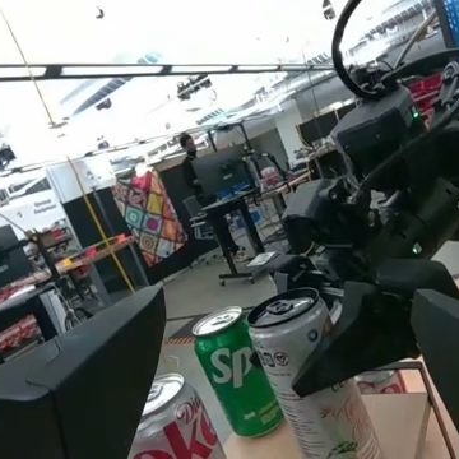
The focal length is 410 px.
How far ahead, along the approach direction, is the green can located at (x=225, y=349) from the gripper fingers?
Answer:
approximately 233 millimetres
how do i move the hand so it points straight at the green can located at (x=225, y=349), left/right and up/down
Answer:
left: 37 millimetres and down: 182 millimetres
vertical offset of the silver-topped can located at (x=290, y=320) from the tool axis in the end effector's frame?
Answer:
down: 89 millimetres
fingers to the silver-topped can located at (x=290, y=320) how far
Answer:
approximately 163 millimetres
